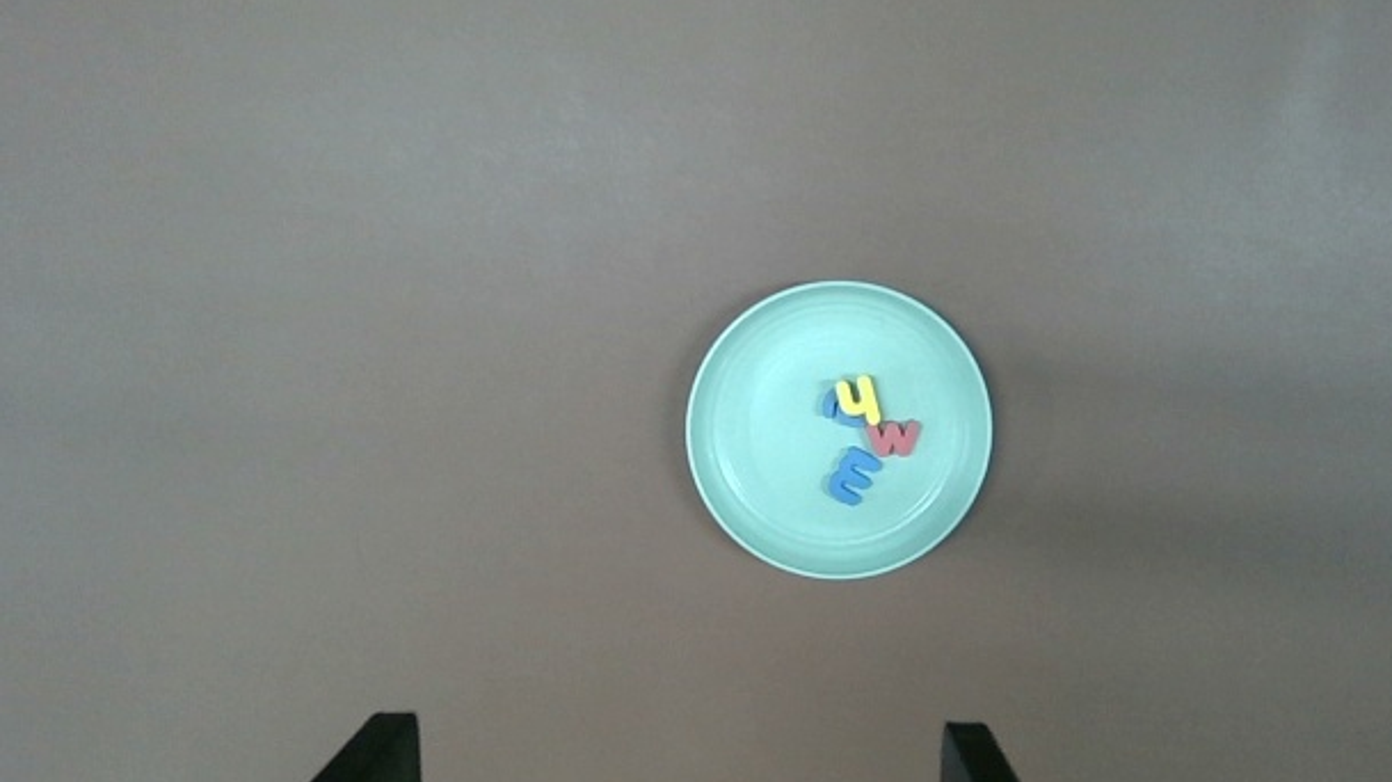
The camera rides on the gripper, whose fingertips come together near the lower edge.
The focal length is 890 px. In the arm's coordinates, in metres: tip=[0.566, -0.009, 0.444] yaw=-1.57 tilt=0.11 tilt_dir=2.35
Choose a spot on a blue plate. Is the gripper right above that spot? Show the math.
Blue plate: at (764, 449)
Spot straight below the gripper: (773, 416)
Gap right in the picture ~ -0.006 m
Gap up in the picture ~ -0.023 m
Picture right, in the arm's axes = (cos(yaw), sin(yaw)) = (cos(-1.57), sin(-1.57)) = (0.001, -1.000)
Picture up, in the arm's axes = (-sin(yaw), cos(yaw)) = (1.000, 0.001)
Move = gap right * picture right + gap up * picture up = -0.006 * (0.001, -1.000) + (-0.023) * (1.000, 0.001) = (-0.023, 0.006) m
Target = tip + move = (0.566, -0.009) + (-0.023, 0.006) = (0.543, -0.003) m
Distance to move = sqrt((-0.023)**2 + 0.006**2) = 0.024 m
Lined up (within 0.02 m)? 0.024 >= 0.02, so no
